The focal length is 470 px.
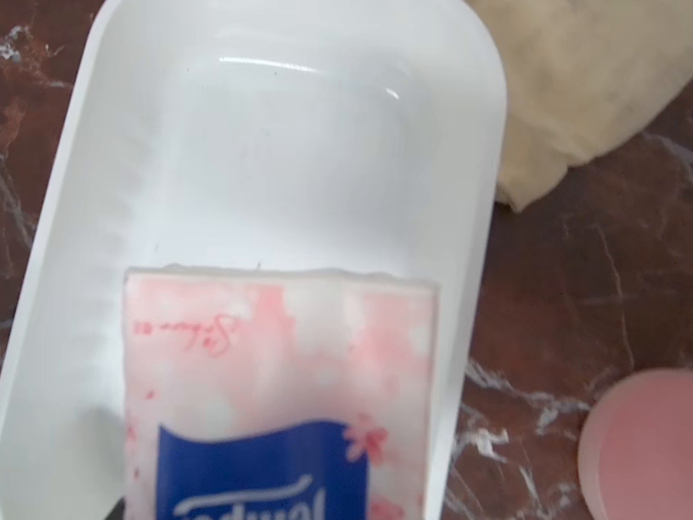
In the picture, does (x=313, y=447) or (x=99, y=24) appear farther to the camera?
(x=99, y=24)

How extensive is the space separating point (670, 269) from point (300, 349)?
0.245 meters

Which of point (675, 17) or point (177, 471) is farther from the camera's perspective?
point (675, 17)

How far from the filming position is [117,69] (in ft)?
0.596

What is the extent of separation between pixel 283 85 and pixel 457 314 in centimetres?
13.7

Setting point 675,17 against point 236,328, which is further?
point 675,17

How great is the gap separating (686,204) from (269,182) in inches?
7.89

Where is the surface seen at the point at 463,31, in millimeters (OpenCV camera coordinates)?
(43, -82, 191)

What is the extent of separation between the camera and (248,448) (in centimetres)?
6.7

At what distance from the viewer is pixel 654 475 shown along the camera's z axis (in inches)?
7.88

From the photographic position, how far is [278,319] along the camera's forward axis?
0.224ft

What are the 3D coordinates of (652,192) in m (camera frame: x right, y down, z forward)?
(0.143, -0.031, 0.260)

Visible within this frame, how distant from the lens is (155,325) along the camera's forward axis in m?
0.066

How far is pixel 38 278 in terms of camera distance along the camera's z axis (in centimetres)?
16.2

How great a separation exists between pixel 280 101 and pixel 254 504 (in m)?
0.204

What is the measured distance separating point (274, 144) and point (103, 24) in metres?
0.093

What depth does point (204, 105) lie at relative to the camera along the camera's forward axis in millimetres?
234

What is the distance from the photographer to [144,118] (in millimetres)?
210

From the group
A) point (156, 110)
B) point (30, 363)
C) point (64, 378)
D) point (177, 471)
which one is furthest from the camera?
point (156, 110)

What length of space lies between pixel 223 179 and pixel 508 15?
162mm

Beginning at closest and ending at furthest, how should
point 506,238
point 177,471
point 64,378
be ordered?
point 177,471 < point 64,378 < point 506,238

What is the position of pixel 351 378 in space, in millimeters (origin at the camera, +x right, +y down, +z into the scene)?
(0, 16, 70)

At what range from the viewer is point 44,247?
6.41 inches
